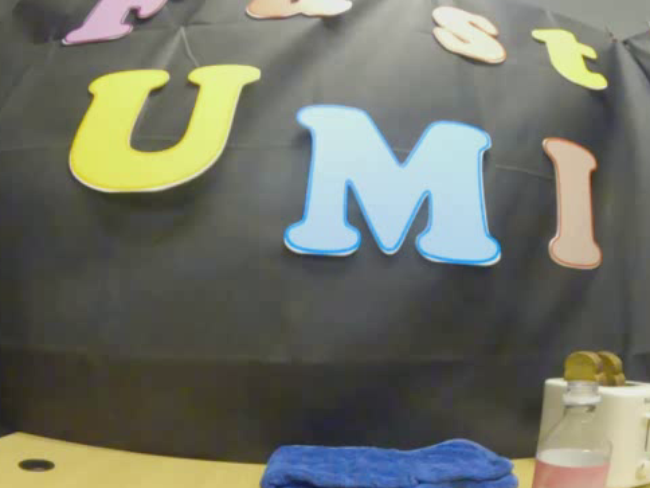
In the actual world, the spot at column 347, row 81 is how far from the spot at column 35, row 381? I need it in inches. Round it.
35

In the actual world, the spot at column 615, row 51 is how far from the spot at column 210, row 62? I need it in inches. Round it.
45

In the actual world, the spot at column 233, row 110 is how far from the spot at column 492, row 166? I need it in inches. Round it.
20

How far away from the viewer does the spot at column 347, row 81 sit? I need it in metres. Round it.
0.83

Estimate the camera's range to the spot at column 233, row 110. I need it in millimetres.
784

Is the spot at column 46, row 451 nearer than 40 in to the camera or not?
Yes.

